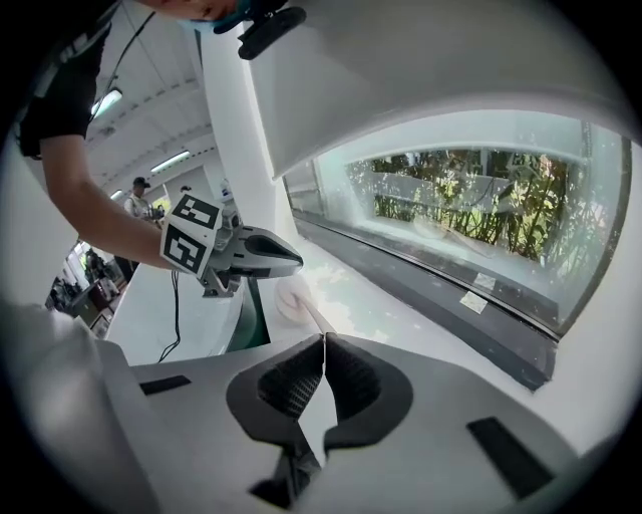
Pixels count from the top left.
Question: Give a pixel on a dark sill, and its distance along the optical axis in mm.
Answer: (x=451, y=292), 226 mm

